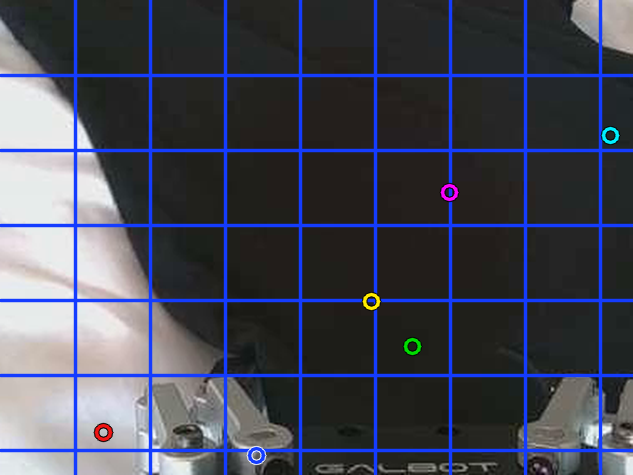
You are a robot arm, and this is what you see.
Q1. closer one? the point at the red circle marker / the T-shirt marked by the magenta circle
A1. point at the red circle marker

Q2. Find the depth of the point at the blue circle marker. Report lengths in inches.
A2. 5.0

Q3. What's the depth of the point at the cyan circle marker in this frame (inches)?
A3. 14.7

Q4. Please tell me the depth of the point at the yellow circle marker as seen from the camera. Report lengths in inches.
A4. 9.3

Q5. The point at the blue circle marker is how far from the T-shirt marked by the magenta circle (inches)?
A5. 7.4

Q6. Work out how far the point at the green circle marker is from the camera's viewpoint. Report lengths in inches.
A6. 9.0

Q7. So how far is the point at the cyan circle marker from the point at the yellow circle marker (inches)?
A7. 8.6

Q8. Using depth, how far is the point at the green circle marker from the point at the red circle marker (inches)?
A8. 4.3

